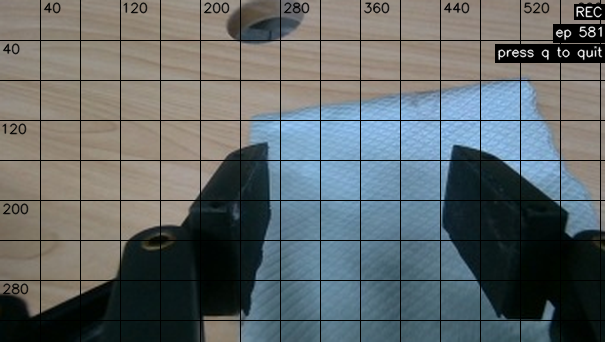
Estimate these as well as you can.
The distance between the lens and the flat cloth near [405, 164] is fifteen centimetres.
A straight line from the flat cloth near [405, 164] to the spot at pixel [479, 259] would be seven centimetres long.
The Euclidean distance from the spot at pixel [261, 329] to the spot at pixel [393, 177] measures seven centimetres.
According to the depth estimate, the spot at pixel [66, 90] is twenty-three centimetres from the camera.
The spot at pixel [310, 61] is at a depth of twenty-one centimetres.
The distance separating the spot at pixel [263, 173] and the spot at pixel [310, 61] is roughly thirteen centimetres.
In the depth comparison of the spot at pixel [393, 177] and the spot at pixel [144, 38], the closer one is the spot at pixel [393, 177].
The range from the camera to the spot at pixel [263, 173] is ten centimetres.
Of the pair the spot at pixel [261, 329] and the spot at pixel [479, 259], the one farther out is the spot at pixel [261, 329].
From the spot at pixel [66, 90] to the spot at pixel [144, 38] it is six centimetres.
